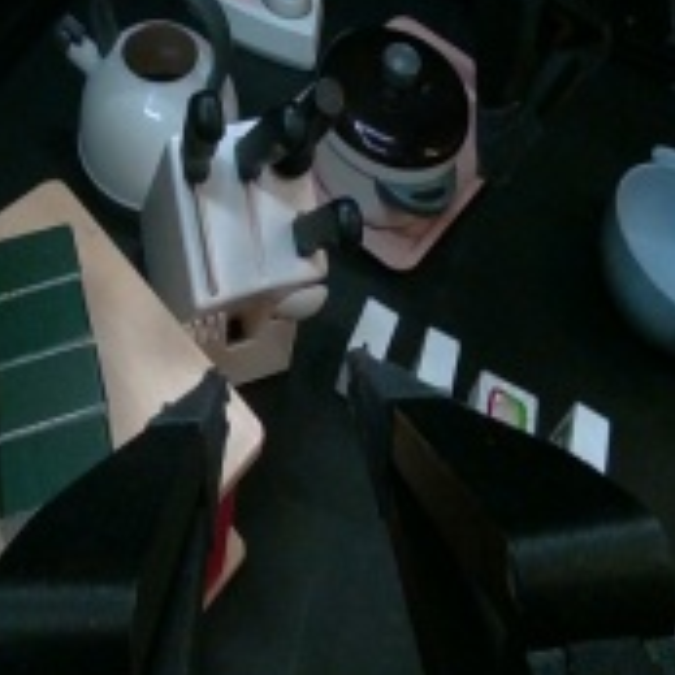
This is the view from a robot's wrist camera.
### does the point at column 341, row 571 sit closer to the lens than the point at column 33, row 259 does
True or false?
False

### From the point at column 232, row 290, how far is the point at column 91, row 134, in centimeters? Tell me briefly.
Around 19.6 cm.

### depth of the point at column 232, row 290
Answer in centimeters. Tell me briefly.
Close to 29.0 cm.

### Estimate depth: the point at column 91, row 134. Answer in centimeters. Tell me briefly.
I'd say 41.3 cm.

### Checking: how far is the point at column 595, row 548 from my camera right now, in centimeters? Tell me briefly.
Somewhere near 7.7 cm.

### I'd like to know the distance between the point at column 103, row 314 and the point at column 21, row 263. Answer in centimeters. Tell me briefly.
Roughly 4.7 cm in a straight line.

